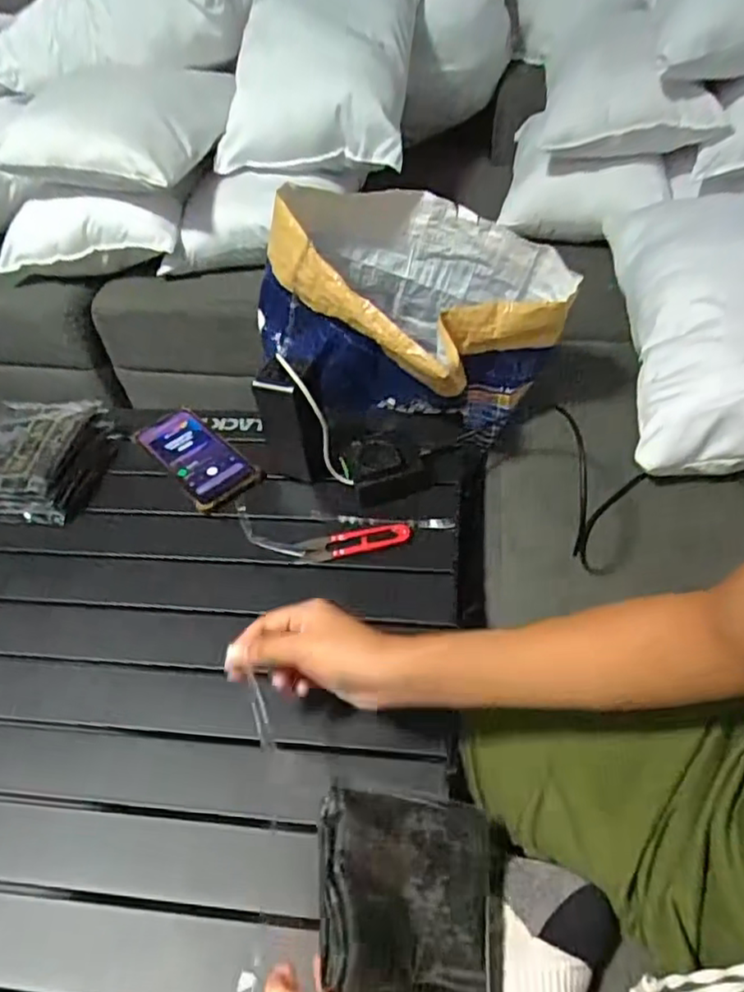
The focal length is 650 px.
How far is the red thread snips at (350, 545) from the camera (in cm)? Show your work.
Edges: (300, 555), (414, 530)
True size ≈ 11.7 cm
Apparent size = √((414 - 300)² + (555 - 530)²) = 117 px
Distance from the camera = focal length × true size / apparent size = 650 × 11.7 / 117 = 65.0 cm
